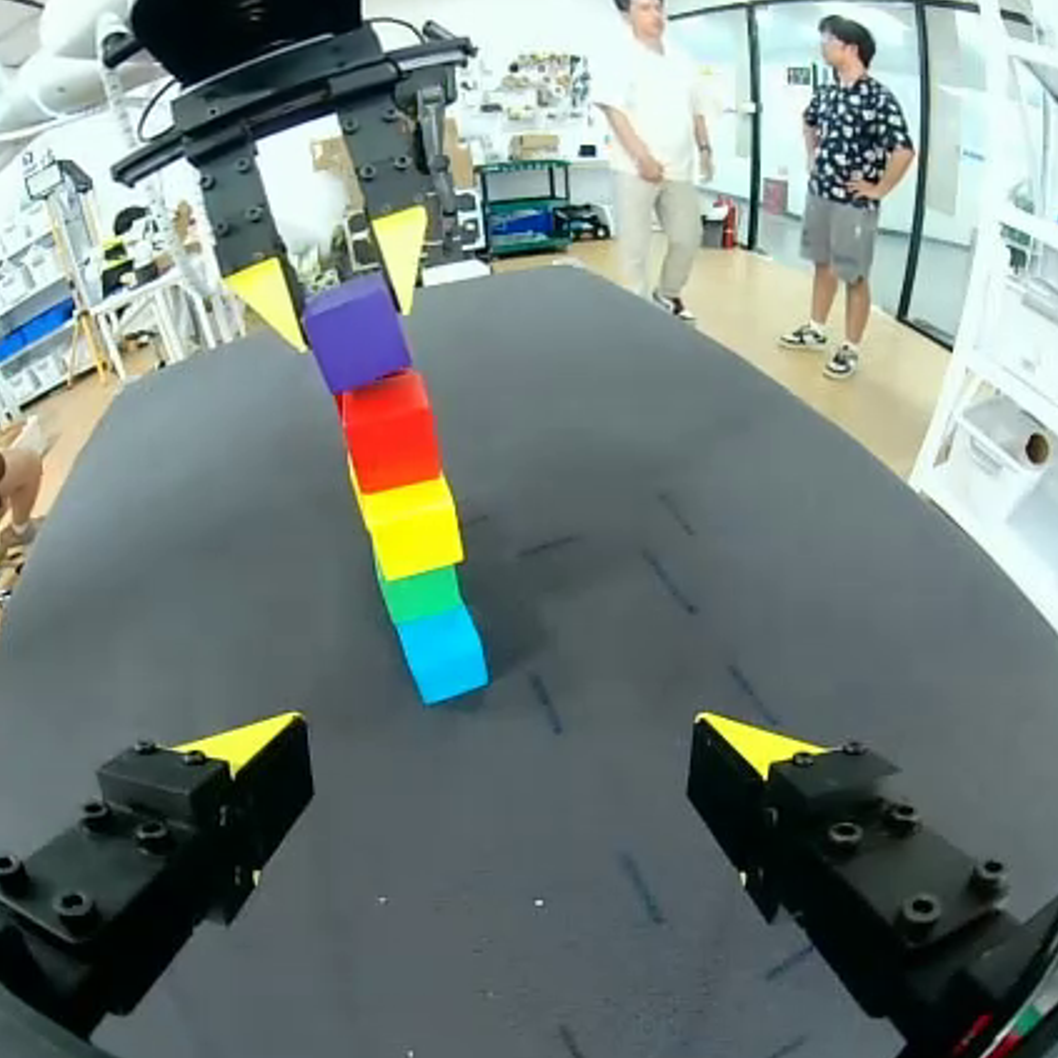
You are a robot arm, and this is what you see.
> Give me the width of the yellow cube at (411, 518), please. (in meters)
Approximately 0.030 m.
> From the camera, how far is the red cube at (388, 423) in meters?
Approximately 0.170 m.
